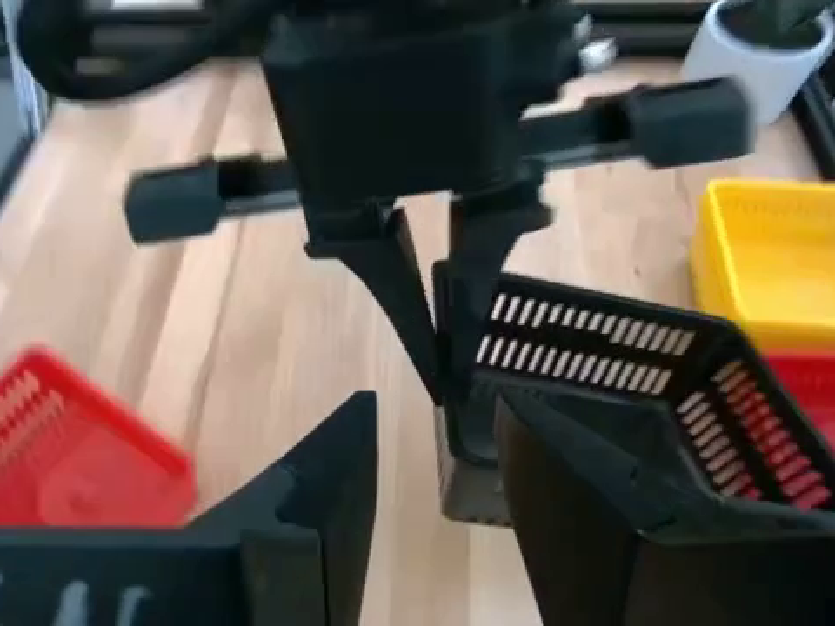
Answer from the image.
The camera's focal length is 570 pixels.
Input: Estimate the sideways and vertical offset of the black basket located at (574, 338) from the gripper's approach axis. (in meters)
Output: right: 0.079 meters, then down: 0.046 meters
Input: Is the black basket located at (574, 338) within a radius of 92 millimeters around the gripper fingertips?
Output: no
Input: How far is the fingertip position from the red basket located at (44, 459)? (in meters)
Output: ~0.371 meters
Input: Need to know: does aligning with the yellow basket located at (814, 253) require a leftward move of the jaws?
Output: no
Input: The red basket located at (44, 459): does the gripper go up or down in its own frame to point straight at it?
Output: down
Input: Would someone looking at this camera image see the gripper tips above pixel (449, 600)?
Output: yes
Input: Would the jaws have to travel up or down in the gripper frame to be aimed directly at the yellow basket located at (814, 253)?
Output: down
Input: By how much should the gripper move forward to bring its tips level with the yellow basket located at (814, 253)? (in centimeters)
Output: ~31.1 centimeters
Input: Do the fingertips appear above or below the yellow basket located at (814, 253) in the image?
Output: below
